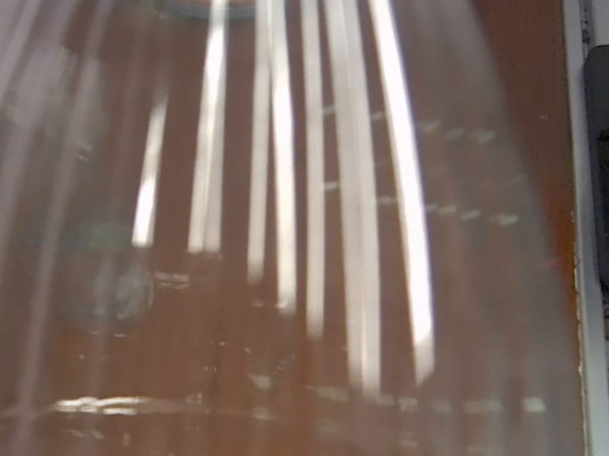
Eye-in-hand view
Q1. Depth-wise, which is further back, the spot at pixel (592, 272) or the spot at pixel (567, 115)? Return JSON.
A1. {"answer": "spot at pixel (567, 115)"}

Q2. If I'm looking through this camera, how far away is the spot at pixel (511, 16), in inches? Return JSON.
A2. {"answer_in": 22.7}

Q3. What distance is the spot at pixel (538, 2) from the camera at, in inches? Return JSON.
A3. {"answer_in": 23.1}

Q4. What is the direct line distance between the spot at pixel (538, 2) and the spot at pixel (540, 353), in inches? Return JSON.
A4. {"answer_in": 12.0}

